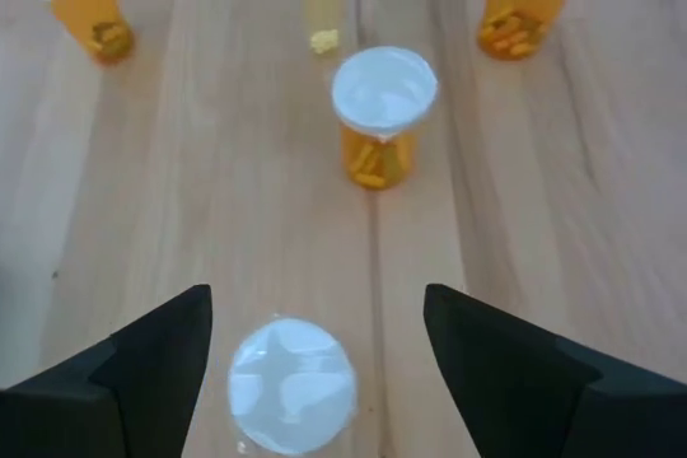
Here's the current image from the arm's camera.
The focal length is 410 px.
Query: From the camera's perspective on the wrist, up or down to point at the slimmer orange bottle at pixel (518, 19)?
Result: up
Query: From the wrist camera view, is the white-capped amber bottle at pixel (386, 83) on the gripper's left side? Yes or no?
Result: no
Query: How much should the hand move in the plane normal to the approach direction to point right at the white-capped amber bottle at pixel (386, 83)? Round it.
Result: 1 in to the right and 2 in up
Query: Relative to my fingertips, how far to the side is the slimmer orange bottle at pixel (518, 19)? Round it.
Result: 5 in to the right
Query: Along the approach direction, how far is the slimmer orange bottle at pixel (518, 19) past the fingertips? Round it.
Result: ~6 in
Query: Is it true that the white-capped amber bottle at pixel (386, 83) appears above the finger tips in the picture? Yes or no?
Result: yes
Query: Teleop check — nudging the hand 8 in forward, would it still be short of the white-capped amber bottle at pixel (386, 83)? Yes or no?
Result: no
